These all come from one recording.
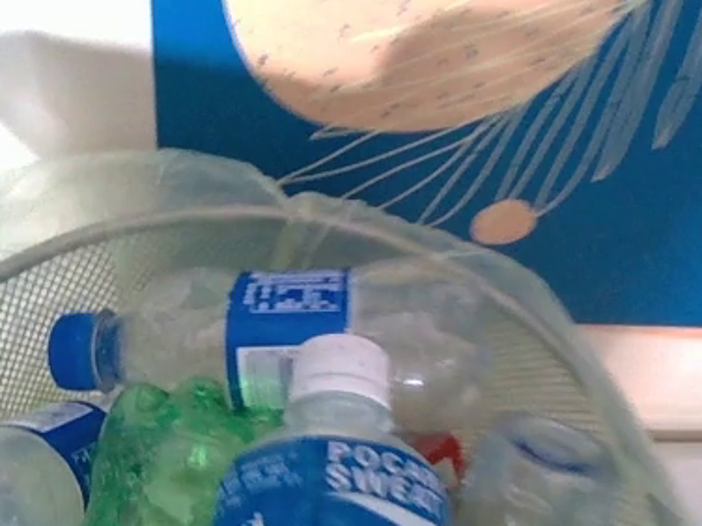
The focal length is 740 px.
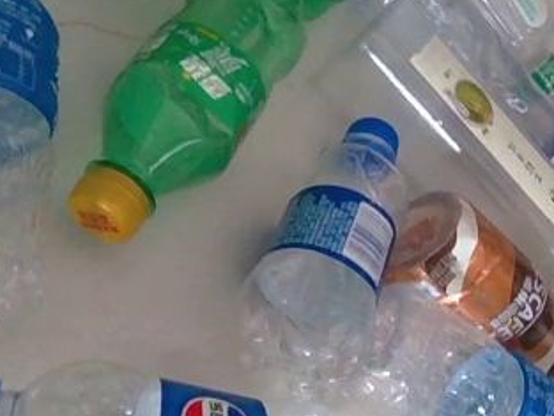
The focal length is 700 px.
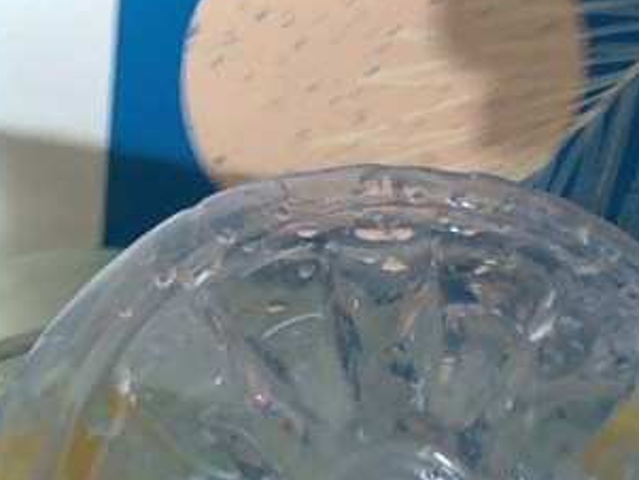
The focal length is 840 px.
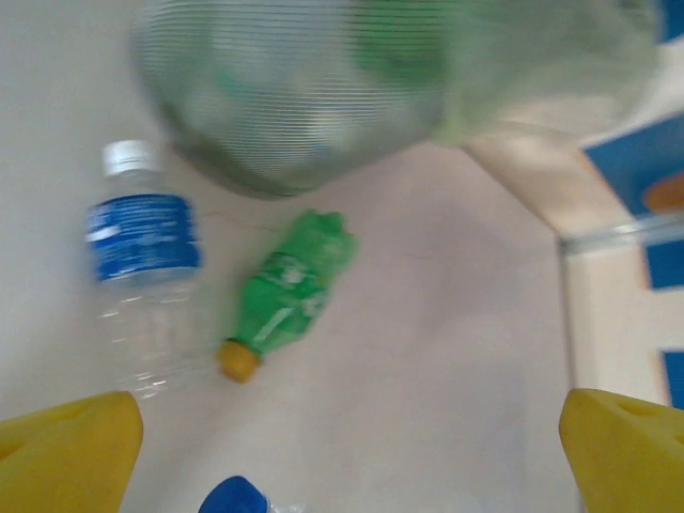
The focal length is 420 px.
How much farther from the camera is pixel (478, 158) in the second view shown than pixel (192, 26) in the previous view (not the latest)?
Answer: 6.1 cm.
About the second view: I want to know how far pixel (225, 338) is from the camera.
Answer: 31.8 cm.
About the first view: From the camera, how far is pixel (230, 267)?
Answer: 29.8 cm.
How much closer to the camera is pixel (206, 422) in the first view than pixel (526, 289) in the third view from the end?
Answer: 13.1 cm.
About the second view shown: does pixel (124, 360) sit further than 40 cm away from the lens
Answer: No.
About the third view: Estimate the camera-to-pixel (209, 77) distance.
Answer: 33.7 cm.
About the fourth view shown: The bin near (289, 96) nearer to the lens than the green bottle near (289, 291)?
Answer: Yes.
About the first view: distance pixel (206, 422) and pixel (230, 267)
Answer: 9.0 cm.
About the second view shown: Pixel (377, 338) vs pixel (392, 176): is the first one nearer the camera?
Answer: Yes.
